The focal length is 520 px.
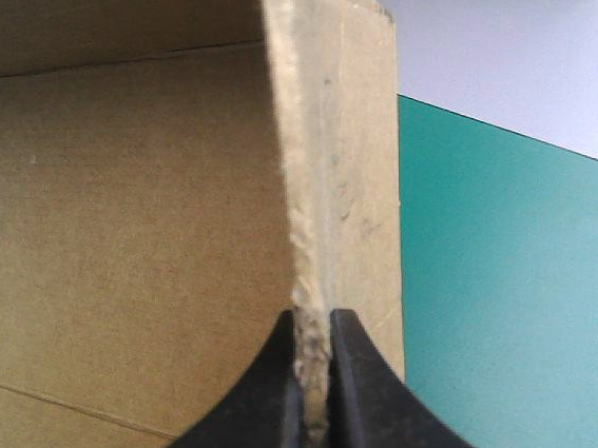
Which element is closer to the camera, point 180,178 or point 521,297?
point 180,178

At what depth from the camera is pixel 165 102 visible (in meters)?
0.21

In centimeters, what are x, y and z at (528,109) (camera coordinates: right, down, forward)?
(25.8, -12.9, 57.9)

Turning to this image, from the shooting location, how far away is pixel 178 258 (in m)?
0.23

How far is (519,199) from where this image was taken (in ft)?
1.71

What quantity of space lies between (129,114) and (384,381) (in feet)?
0.58

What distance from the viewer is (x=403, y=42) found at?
0.69m

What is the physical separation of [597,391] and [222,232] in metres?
0.36

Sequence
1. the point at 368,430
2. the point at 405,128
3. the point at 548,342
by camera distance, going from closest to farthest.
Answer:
the point at 368,430, the point at 548,342, the point at 405,128

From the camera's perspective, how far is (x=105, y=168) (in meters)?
0.23

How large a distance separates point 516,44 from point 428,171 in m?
0.22

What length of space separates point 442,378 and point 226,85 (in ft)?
1.13

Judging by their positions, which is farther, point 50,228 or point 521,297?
point 521,297

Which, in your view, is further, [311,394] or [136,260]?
[136,260]

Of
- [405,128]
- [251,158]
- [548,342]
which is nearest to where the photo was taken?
[251,158]

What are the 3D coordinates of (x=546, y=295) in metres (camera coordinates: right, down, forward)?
(0.220, 0.064, 0.462)

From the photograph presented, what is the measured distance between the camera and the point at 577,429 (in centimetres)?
40.2

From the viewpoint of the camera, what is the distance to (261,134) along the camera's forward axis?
0.20 metres

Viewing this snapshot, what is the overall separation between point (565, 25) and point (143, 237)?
612 millimetres

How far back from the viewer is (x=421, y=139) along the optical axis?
594 millimetres

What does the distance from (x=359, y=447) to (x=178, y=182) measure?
167 mm

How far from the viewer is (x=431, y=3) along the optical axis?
0.72 meters

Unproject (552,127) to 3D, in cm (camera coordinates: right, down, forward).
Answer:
(27.4, -10.5, 55.8)
